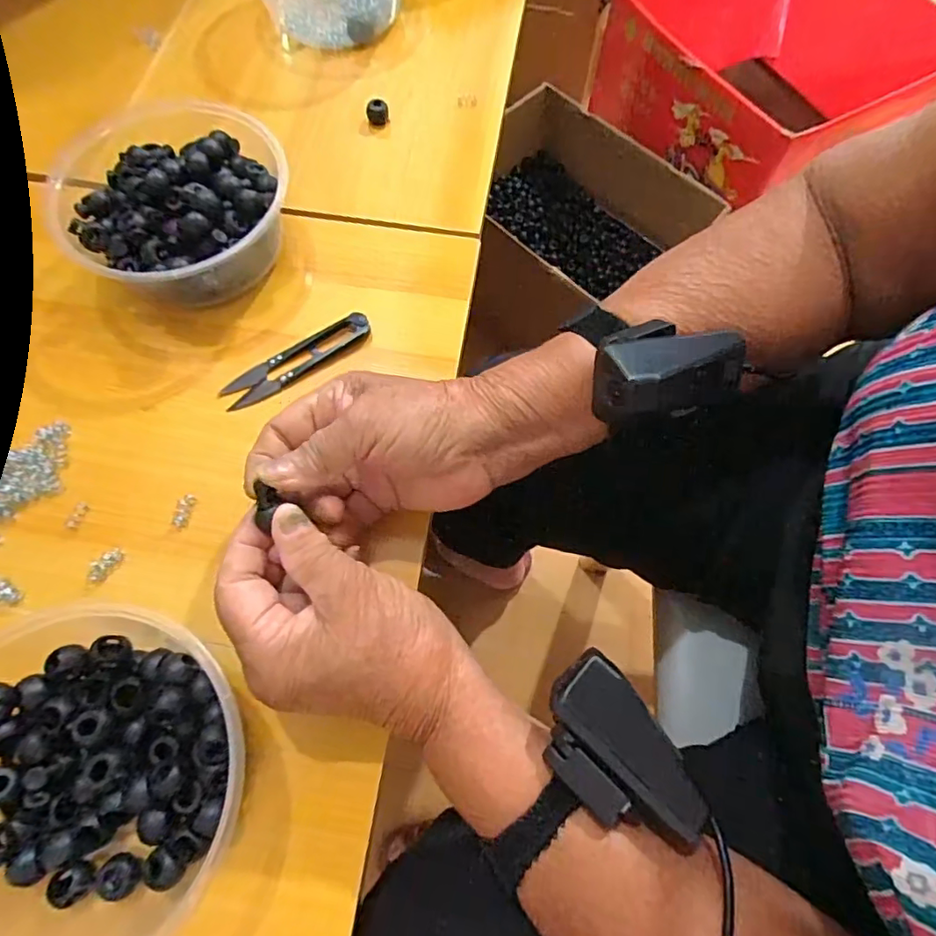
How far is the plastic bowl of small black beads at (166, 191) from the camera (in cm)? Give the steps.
Endpoints: (45, 196), (285, 196)
True span ≈ 15.8 cm
Span in the image = 285 − 45 = 240 px
Focal length ≈ 550 px
Depth = focal length × true span / span in the image = 550 × 15.8 / 240 = 36.2 cm
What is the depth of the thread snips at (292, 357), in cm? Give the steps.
Endpoints: (221, 398), (366, 318)
True span ≈ 10.6 cm
Span in the image = √((366 − 221)² + (398 − 318)²) = 166 px
Depth = focal length × true span / span in the image = 550 × 10.6 / 166 = 35.1 cm
